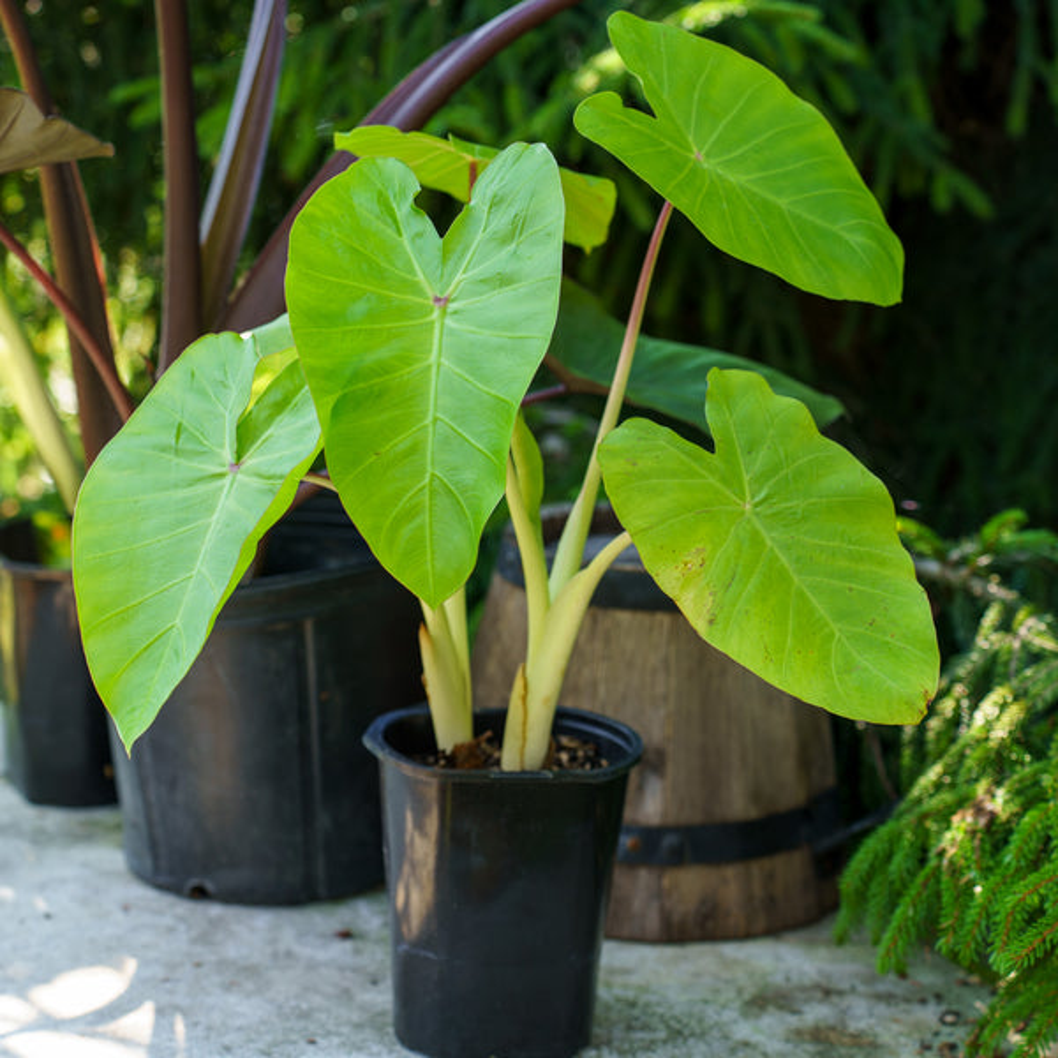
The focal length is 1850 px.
Taking its longest dimension, the black pot behind plant @ 277,729 measures about twenty-eight centimetres.
The physical length of the pot rim @ 491,774 comes to roughly seventeen centimetres.
Along its longest axis, the wooden barrel planter @ 693,762 measures thirty-three centimetres.
By my estimate, the black pot behind plant @ 277,729 is one hundred thirty centimetres from the camera.
